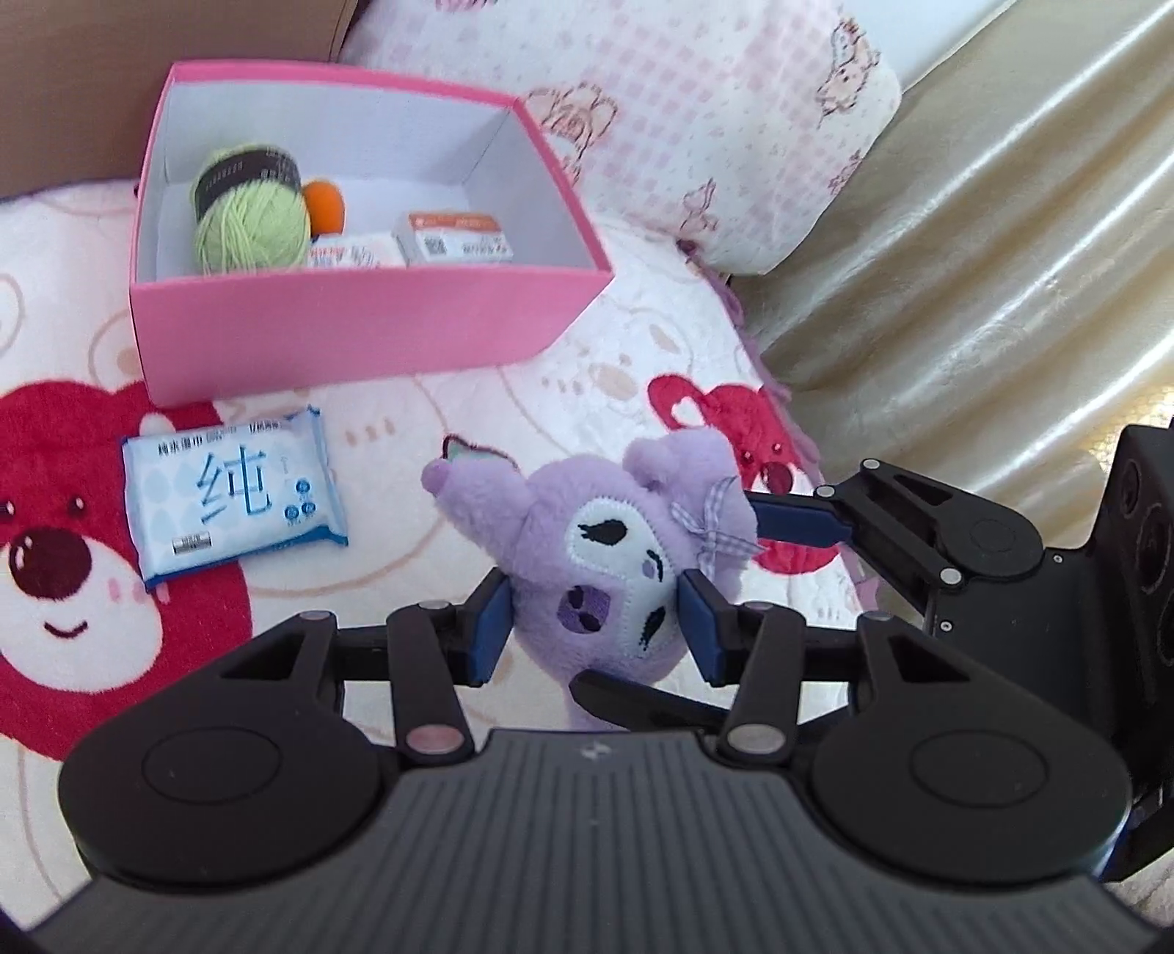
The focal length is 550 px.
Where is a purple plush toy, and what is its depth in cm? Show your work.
Location: (602, 551)
Opposite edges: (579, 454), (621, 677)
Size in the image = √((621 - 579)² + (677 - 454)²) = 227 px
Actual size ≈ 6.5 cm
Distance from the camera = focal length · actual size / size in the image = 550 · 6.5 / 227 = 15.7 cm
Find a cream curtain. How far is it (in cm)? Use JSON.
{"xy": [991, 294], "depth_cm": 60.6}
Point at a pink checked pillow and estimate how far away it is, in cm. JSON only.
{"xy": [720, 125], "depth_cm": 49.6}
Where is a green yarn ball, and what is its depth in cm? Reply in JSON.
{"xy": [250, 228], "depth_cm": 25.0}
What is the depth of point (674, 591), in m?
0.149
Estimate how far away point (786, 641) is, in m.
0.090
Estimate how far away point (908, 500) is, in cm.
17.6
